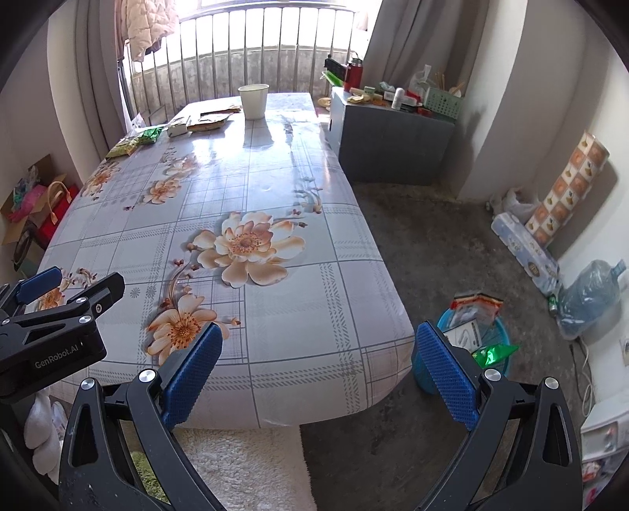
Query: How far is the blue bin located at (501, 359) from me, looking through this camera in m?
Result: 0.429 metres.
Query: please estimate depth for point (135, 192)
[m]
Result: 0.328 metres.
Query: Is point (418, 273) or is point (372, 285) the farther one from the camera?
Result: Point (418, 273).
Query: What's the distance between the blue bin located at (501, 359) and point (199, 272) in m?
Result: 0.647 metres.
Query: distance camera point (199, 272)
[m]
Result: 0.246 metres.
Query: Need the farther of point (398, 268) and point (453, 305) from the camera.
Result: Point (398, 268).
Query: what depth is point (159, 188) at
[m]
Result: 0.335 metres.
